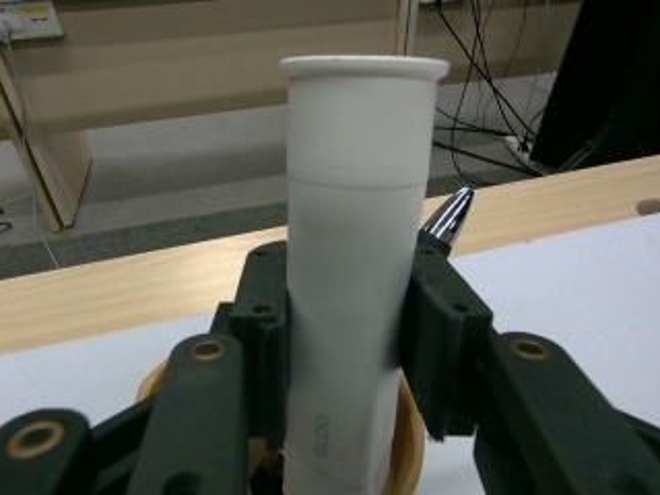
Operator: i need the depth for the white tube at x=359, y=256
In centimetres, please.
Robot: 7.8 cm
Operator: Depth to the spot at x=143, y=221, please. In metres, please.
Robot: 1.498 m
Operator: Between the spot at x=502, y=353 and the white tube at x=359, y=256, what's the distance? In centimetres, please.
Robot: 2.7 cm
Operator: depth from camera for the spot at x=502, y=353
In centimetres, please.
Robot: 6.9 cm
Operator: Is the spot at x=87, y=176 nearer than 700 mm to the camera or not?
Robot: No
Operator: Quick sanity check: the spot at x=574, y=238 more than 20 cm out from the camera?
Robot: Yes
